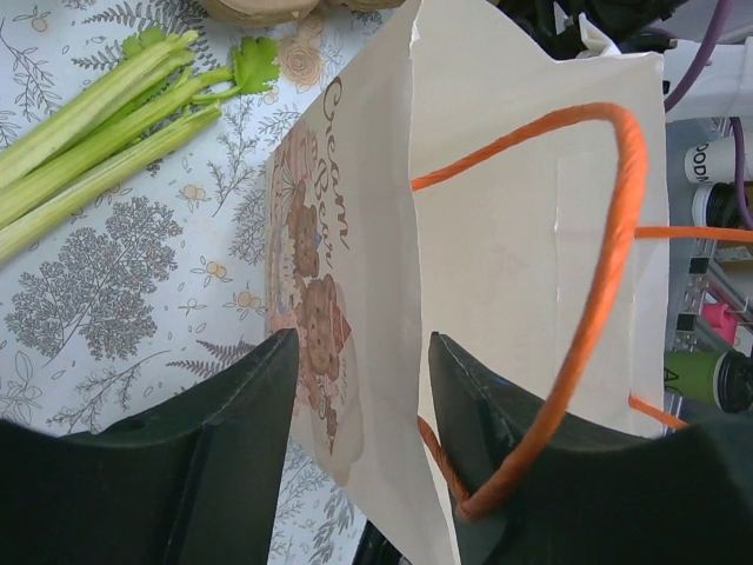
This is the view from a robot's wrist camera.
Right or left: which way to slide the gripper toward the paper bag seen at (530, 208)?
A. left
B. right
B. right
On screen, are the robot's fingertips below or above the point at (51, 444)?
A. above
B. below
A. above
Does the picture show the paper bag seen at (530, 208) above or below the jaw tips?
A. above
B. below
A. above
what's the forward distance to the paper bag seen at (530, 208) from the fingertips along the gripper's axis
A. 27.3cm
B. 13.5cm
B. 13.5cm
